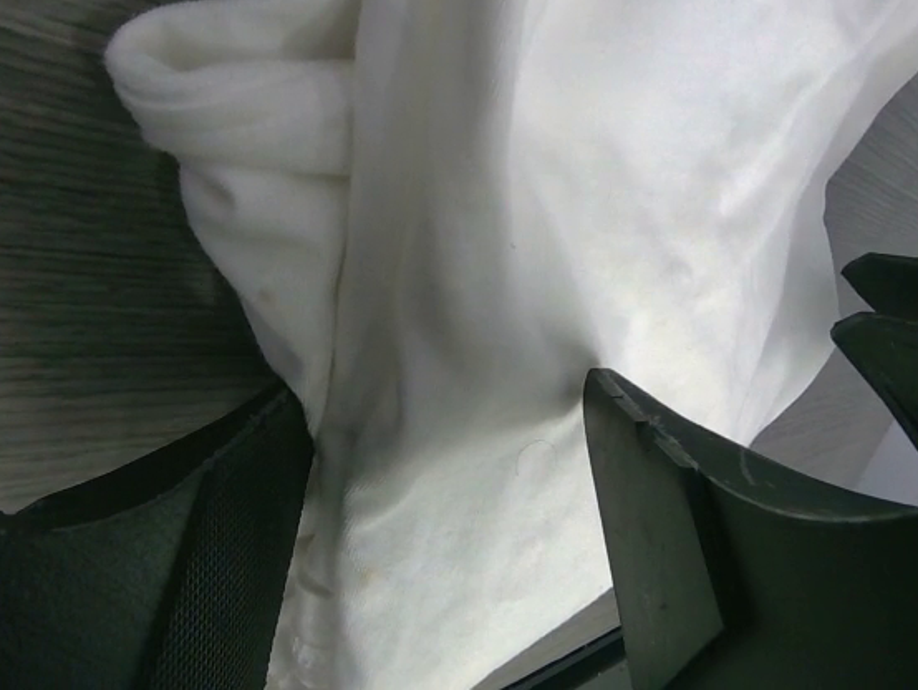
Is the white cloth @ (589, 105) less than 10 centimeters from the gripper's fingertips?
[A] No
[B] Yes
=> [B]
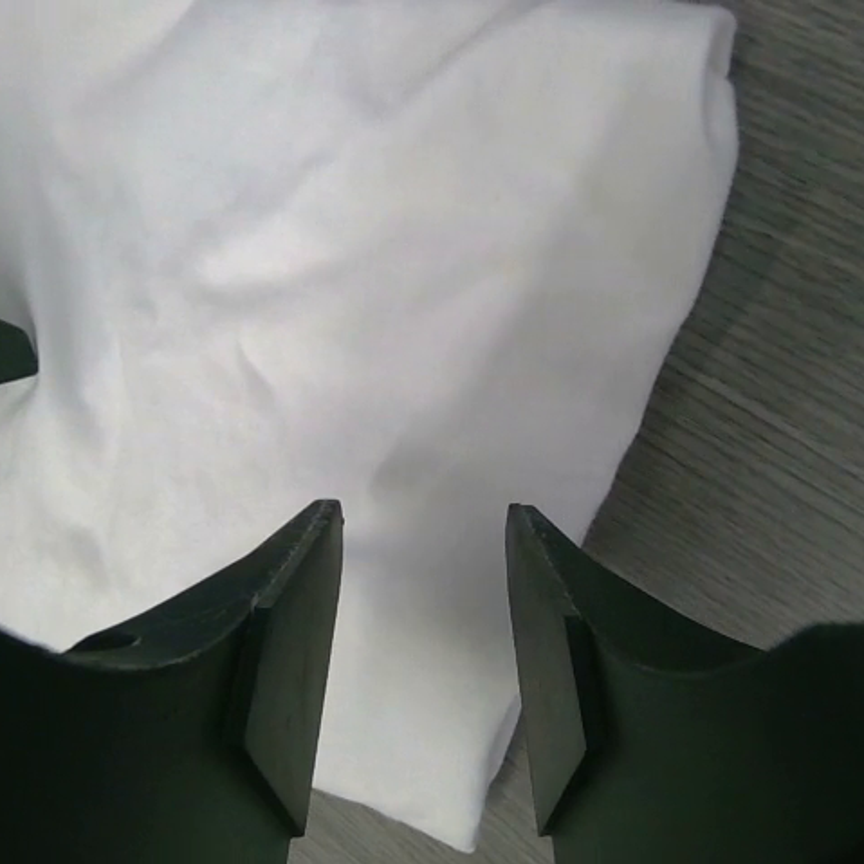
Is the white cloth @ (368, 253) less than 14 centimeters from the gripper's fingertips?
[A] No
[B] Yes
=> [B]
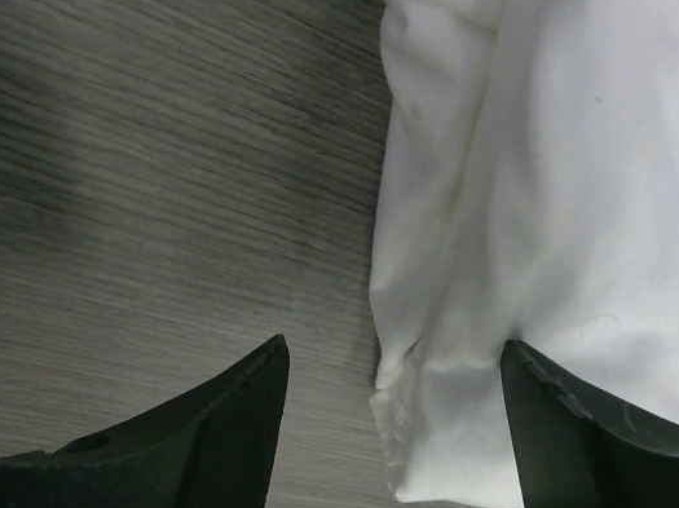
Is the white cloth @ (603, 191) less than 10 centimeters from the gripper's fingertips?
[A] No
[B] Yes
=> [B]
